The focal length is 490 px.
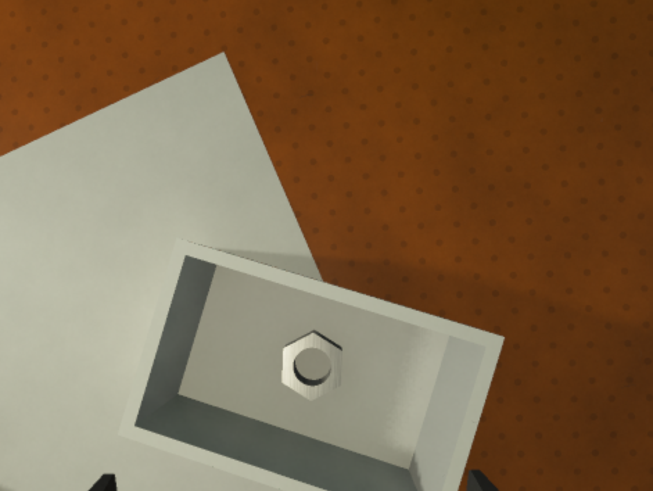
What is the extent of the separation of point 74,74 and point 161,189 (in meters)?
0.11

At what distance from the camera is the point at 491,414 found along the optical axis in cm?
33.3

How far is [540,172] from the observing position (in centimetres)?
34.5

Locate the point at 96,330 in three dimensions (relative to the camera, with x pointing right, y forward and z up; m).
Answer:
(-0.166, 0.340, -0.062)

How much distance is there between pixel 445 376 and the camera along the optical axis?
1.024ft

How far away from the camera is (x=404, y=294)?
13.39 inches

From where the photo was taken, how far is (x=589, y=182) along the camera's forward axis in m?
0.34

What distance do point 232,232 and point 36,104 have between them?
0.17 metres

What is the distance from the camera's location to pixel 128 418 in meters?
0.26

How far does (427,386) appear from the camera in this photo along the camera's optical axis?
0.33 meters

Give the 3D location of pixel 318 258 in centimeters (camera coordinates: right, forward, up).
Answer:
(-0.6, 34.2, -1.0)

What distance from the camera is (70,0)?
0.36m

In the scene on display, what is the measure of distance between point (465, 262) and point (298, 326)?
12.2cm
